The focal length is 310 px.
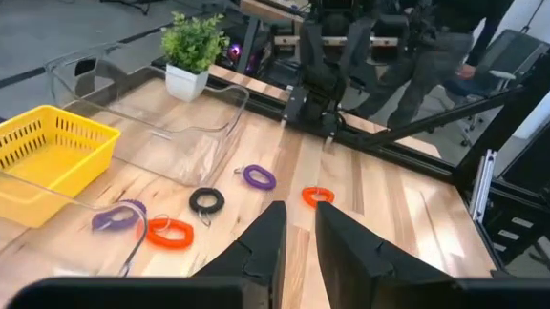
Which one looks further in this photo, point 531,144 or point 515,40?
point 515,40

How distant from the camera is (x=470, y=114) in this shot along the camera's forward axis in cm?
61.7

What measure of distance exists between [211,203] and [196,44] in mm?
325

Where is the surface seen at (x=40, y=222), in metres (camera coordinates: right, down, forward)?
(-0.262, 0.076, 0.339)

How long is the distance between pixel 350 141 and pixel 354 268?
2.156 ft

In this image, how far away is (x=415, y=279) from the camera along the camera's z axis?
2.24 inches

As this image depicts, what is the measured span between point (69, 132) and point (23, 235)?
6.34 inches

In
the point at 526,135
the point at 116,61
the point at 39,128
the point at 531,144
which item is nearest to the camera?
the point at 39,128

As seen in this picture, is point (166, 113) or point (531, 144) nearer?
point (166, 113)

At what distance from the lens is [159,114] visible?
59.4 cm

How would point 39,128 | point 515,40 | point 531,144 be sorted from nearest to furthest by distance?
point 39,128 < point 531,144 < point 515,40

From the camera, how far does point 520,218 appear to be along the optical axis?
0.70m

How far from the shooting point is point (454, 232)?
56.1cm

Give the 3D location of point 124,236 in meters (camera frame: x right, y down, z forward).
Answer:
(-0.178, 0.098, 0.361)

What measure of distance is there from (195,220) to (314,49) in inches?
11.13

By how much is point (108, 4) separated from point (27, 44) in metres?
1.77

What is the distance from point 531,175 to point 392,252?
10.309 feet

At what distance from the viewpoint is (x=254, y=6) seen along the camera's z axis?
1874 mm

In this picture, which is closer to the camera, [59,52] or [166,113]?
[166,113]

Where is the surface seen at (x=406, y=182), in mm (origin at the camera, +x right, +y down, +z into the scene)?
(279, 60, 656)

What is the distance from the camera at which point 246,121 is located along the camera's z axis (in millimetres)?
672

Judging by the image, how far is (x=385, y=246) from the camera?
71 mm

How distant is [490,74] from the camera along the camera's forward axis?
10.193ft
